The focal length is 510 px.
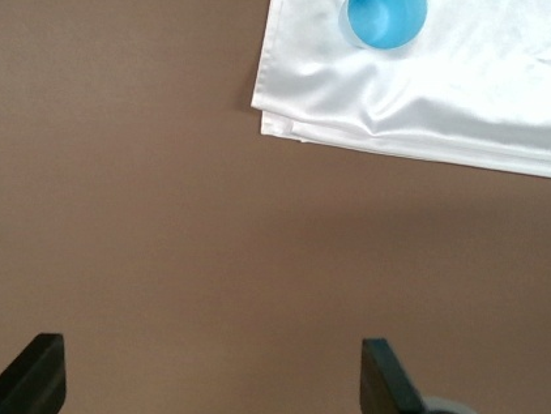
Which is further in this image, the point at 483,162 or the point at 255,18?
the point at 483,162

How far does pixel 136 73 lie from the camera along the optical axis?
534 mm

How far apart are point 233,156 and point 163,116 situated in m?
0.088

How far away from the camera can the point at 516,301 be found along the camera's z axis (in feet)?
2.058

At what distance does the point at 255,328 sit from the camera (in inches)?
23.96

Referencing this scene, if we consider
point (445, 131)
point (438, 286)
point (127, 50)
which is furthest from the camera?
point (438, 286)

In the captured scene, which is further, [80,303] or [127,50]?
[80,303]

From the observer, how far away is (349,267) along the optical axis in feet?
1.973

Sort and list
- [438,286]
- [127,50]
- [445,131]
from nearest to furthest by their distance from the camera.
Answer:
[127,50]
[445,131]
[438,286]

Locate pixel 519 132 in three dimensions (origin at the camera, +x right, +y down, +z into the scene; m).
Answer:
(0.272, -0.084, 0.577)

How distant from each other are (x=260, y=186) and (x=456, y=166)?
0.735 ft

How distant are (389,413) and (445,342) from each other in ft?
1.800

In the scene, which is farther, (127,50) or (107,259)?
(107,259)

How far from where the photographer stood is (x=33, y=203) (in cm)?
55.5

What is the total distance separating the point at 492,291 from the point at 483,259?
4.3 centimetres

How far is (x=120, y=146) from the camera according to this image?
0.550m

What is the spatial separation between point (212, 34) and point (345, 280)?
317mm

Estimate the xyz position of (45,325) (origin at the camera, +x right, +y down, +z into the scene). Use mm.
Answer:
(-271, 139, 587)

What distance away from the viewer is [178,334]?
0.603 metres

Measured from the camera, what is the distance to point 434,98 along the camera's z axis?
561 mm

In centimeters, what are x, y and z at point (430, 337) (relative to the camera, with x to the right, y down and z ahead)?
(18.4, 15.5, 62.9)

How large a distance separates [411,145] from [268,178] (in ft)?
0.538

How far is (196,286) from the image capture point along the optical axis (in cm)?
59.2
